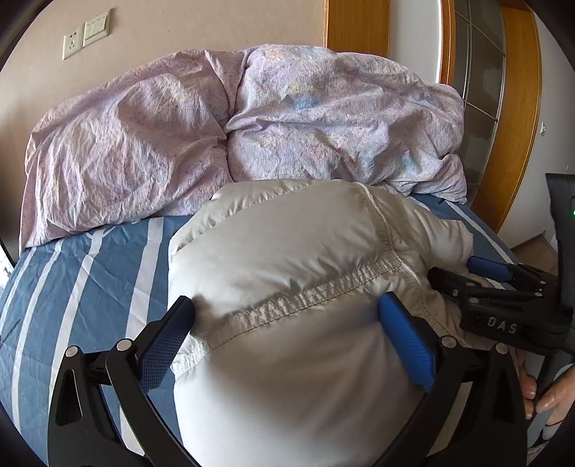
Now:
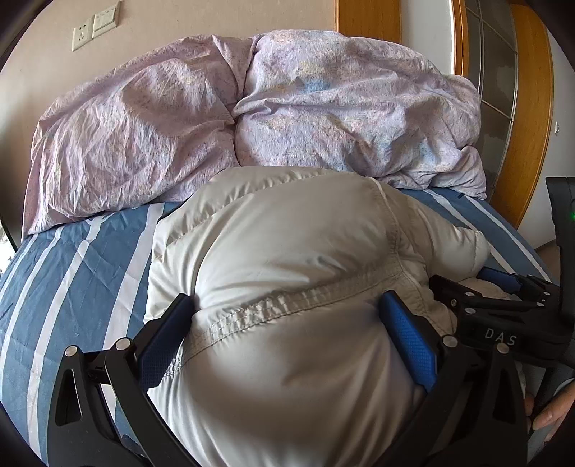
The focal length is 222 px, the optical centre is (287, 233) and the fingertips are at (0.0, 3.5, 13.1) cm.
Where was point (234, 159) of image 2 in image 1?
[228, 176]
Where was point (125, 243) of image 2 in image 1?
[130, 257]
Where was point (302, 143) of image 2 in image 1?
[291, 161]
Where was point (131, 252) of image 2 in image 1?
[137, 266]
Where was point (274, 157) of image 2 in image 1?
[265, 173]
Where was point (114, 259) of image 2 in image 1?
[121, 273]
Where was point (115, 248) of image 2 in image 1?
[121, 263]
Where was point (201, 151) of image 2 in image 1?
[197, 169]
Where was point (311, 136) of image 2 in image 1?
[300, 154]
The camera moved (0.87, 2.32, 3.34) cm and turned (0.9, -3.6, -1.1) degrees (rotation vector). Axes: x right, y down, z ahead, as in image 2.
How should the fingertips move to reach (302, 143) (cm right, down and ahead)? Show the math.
Same point in image 1: (291, 161)
Lens distortion: too large to triangulate
Depth: about 30.8 cm
Right of the camera: about 2.2 cm
Down from the camera: about -13.2 cm
Offset = (right, down, depth) - fingertips = (2.2, -13.2, 30.8) - (0.0, 3.5, 13.1) = (2.2, -16.7, 17.7) cm
Between the fingers? no
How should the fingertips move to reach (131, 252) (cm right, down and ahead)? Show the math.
Same point in image 1: (137, 266)
Lens distortion: large, but it has little effect on this depth
Corrected for the turn = (137, 266) rotated by (-0.9, 3.6, 1.1) degrees = (156, 266)
Shift in x = 156 - 131 = 25 px
Pixels from centre = 156 - 287 = -131 px
Depth = (focal length * move right - pixels from centre * move ahead) / shift = (222 * 0.87 - (-131) * 3.34) / 25 = (193.14 - (-437.54)) / 25 = 630.68 / 25 = 25.2 cm
Right of the camera: about -21.6 cm
Down from the camera: about 2.6 cm
Offset = (right, down, depth) - fingertips = (-21.6, 2.6, 25.2) - (0.0, 3.5, 13.1) = (-21.6, -0.9, 12.1) cm
Between the fingers? no
